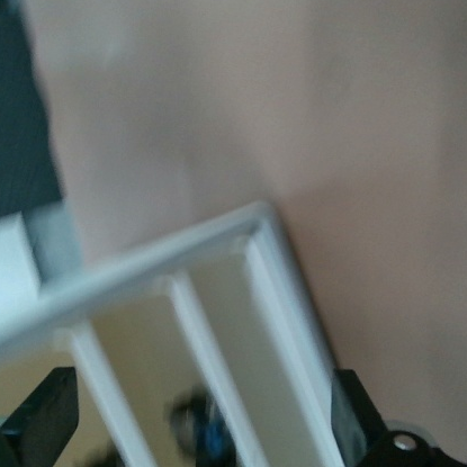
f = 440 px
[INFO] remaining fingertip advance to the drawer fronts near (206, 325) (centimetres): 12.1
